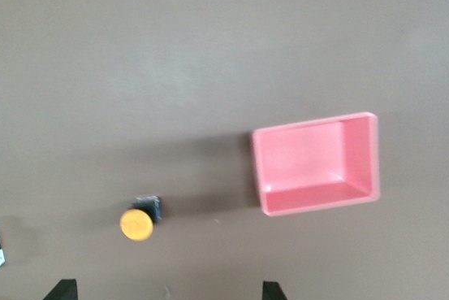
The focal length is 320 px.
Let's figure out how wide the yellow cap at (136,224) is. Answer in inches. 1.6
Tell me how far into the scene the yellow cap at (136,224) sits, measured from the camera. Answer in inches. 15.4
